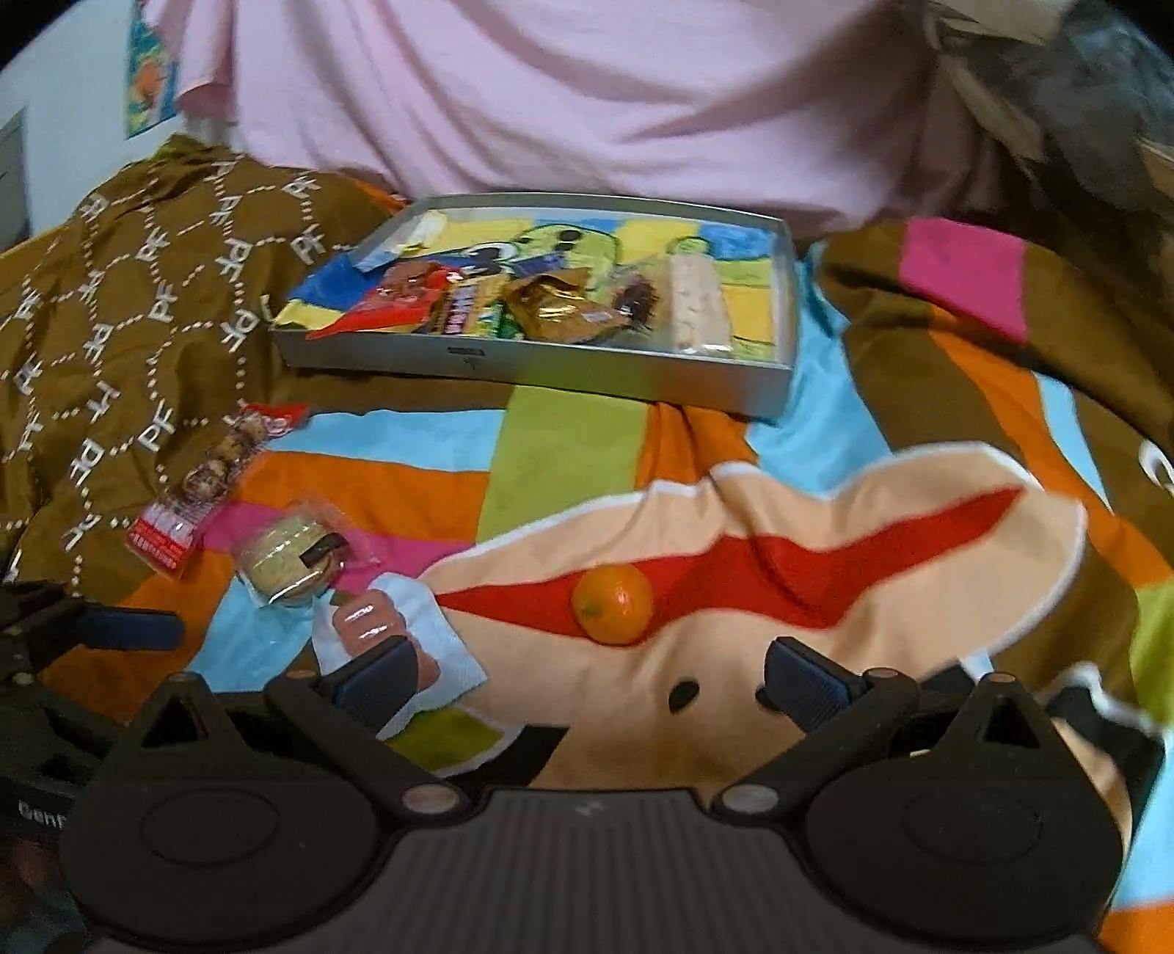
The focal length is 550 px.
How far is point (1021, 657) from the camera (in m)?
0.14
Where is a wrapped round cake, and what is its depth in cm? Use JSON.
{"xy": [293, 561], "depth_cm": 23.9}
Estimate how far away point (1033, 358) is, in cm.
24.2
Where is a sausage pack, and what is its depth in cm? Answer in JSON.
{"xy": [366, 621], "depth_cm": 22.7}
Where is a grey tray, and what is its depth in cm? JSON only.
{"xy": [587, 370], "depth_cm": 28.5}
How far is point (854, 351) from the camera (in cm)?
30.1
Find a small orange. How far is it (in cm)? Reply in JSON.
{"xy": [613, 602], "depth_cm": 22.2}
